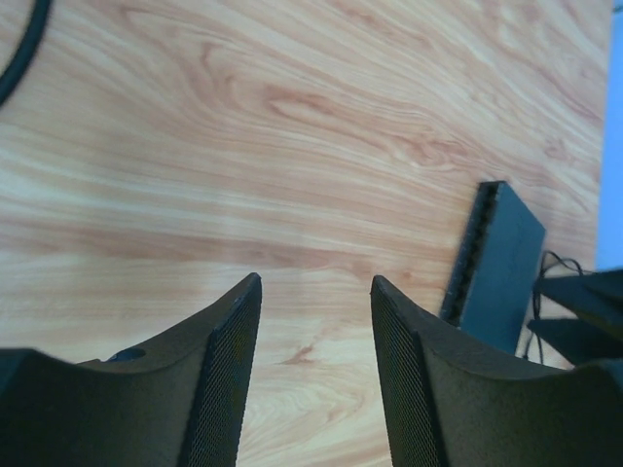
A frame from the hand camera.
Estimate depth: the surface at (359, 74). Approx. 10.6 inches
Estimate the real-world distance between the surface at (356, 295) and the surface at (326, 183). Approx. 3.2 inches
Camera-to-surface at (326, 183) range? Approx. 10.0 inches
